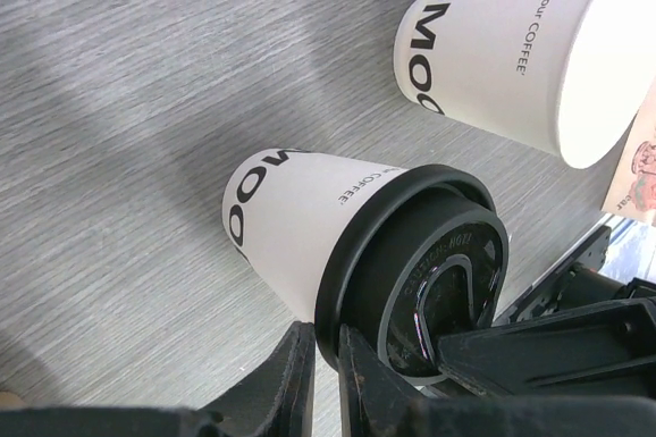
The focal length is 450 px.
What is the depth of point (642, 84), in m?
0.212
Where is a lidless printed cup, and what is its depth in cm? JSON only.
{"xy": [515, 68], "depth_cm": 19.0}
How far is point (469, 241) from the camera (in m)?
0.156
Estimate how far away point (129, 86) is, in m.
0.178
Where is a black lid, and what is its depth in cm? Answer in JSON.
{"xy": [425, 284], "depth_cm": 15.1}
